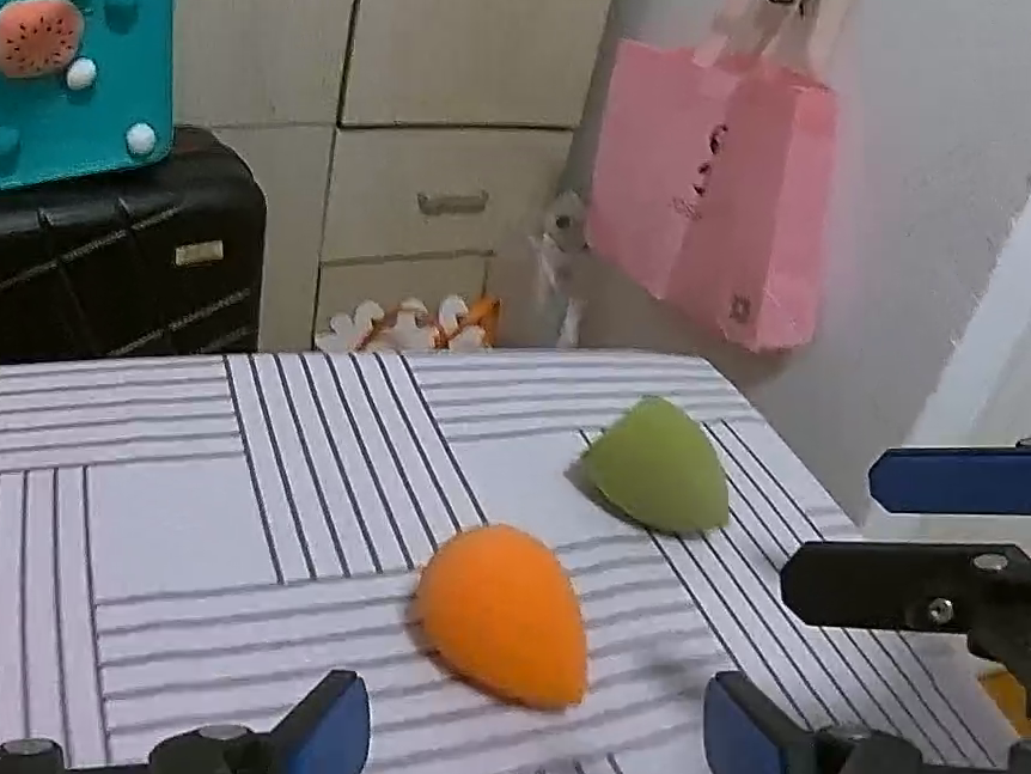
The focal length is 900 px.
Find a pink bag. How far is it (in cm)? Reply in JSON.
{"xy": [713, 171], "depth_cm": 81.1}
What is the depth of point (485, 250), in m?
1.188
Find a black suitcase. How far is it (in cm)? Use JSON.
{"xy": [148, 258], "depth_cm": 71.7}
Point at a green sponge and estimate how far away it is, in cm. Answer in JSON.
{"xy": [653, 463], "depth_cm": 28.5}
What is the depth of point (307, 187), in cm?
99.2
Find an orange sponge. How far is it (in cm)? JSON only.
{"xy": [494, 598], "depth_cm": 21.9}
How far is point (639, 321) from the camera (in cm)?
103.8
